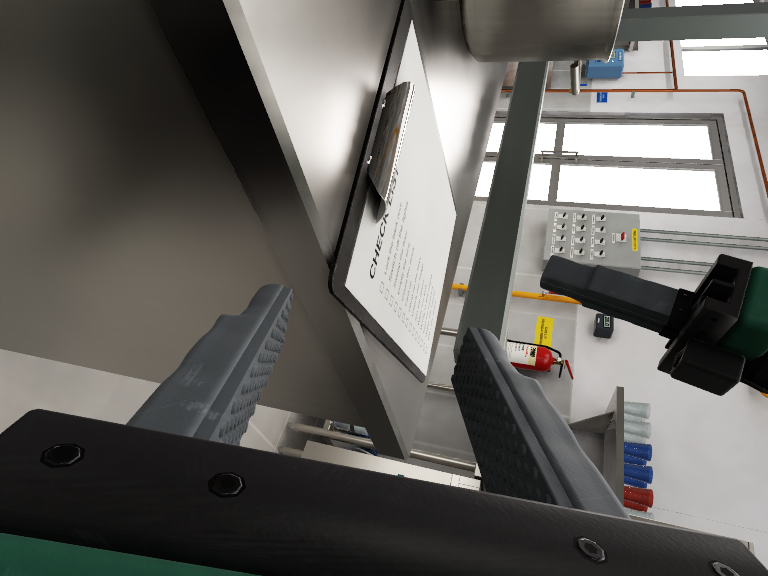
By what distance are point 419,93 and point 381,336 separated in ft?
0.657

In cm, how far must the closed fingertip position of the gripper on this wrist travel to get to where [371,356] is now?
19.6

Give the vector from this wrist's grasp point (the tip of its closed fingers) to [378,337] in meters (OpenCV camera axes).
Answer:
(-0.001, 0.020, 0.193)

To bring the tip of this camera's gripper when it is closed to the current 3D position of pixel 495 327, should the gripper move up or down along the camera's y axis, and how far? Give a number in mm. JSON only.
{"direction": "down", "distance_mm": 34}

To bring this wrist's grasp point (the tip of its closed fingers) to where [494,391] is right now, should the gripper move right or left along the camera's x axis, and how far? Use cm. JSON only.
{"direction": "right", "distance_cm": 3.5}

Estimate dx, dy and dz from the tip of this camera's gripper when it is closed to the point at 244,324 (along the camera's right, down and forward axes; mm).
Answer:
(-35, -8, -48)

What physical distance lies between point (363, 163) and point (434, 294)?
0.274 metres

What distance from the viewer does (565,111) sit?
4.444m

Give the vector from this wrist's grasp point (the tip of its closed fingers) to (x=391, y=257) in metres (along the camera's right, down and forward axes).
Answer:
(0.009, -0.042, 0.196)

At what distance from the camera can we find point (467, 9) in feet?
1.694

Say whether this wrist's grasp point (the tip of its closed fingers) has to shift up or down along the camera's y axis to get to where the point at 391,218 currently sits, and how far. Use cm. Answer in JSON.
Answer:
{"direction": "up", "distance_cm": 7.0}

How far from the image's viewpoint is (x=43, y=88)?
0.865 feet

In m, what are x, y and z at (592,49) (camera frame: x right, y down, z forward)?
(0.229, -0.262, 0.539)

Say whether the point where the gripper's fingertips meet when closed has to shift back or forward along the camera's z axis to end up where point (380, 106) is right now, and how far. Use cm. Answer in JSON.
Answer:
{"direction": "forward", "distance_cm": 13.7}

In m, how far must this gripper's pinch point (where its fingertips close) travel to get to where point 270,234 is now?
0.124

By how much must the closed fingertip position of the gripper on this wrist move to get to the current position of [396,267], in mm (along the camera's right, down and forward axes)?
(14, -35, 212)

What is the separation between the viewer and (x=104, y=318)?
0.511 m

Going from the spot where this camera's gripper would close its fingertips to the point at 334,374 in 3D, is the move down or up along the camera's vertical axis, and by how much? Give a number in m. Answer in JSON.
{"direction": "down", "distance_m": 0.063}

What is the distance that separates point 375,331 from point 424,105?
7.88 inches

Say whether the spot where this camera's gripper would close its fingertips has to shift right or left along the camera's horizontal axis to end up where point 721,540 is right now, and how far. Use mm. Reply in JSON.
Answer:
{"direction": "right", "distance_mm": 57}
